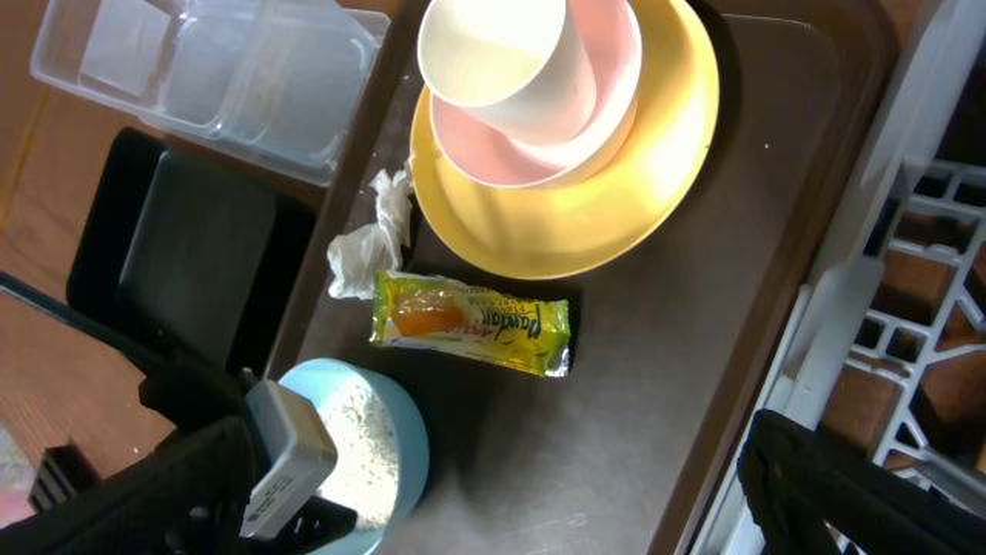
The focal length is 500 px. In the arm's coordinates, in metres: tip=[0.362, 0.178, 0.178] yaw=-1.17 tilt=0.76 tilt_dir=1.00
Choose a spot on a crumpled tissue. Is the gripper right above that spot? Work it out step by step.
Crumpled tissue: pixel (370, 232)
Spot straight below the gripper: (660, 401)
Error right in the picture ≈ -0.175 m
Error up in the picture ≈ 0.103 m
Picture right, in the arm's axes = (cos(yaw), sin(yaw)) = (cos(-1.17), sin(-1.17)) = (0.390, -0.921)
Picture up, in the arm's axes = (-sin(yaw), cos(yaw)) = (0.921, 0.390)
Move = error right × picture right + error up × picture up = -0.175 × (0.390, -0.921) + 0.103 × (0.921, 0.390) = (0.027, 0.201) m
New position = tip + move = (0.362, 0.178) + (0.027, 0.201) = (0.389, 0.379) m
Distance to move = √(0.027² + 0.201²) = 0.203 m
Lined up (within 0.02 m)? 0.203 ≥ 0.02, so no
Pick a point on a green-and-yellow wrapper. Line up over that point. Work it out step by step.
Green-and-yellow wrapper: pixel (469, 321)
Spot straight below the gripper: (660, 401)
Error right in the picture ≈ -0.109 m
Error up in the picture ≈ 0.044 m
Picture right, in the arm's axes = (cos(yaw), sin(yaw)) = (cos(-1.17), sin(-1.17)) = (0.390, -0.921)
Picture up, in the arm's axes = (-sin(yaw), cos(yaw)) = (0.921, 0.390)
Move = error right × picture right + error up × picture up = -0.109 × (0.390, -0.921) + 0.044 × (0.921, 0.390) = (-0.002, 0.118) m
New position = tip + move = (0.362, 0.178) + (-0.002, 0.118) = (0.360, 0.296) m
Distance to move = √((-0.002)² + 0.118²) = 0.118 m
Lined up before the move (within 0.02 m)? 0.118 ≥ 0.02, so no
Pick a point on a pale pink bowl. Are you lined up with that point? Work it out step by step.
Pale pink bowl: pixel (606, 93)
Spot straight below the gripper: (660, 401)
Error right in the picture ≈ -0.012 m
Error up in the picture ≈ 0.152 m
Picture right, in the arm's axes = (cos(yaw), sin(yaw)) = (cos(-1.17), sin(-1.17)) = (0.390, -0.921)
Picture up, in the arm's axes = (-sin(yaw), cos(yaw)) = (0.921, 0.390)
Move = error right × picture right + error up × picture up = -0.012 × (0.390, -0.921) + 0.152 × (0.921, 0.390) = (0.135, 0.070) m
New position = tip + move = (0.362, 0.178) + (0.135, 0.070) = (0.497, 0.248) m
Distance to move = √(0.135² + 0.070²) = 0.152 m
Lined up (within 0.02 m)? 0.152 ≥ 0.02, so no
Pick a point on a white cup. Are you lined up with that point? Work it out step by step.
White cup: pixel (493, 45)
Spot straight below the gripper: (660, 401)
Error right in the picture ≈ -0.052 m
Error up in the picture ≈ 0.164 m
Picture right, in the arm's axes = (cos(yaw), sin(yaw)) = (cos(-1.17), sin(-1.17)) = (0.390, -0.921)
Picture up, in the arm's axes = (-sin(yaw), cos(yaw)) = (0.921, 0.390)
Move = error right × picture right + error up × picture up = -0.052 × (0.390, -0.921) + 0.164 × (0.921, 0.390) = (0.131, 0.112) m
New position = tip + move = (0.362, 0.178) + (0.131, 0.112) = (0.493, 0.290) m
Distance to move = √(0.131² + 0.112²) = 0.172 m
Lined up (within 0.02 m)? 0.172 ≥ 0.02, so no
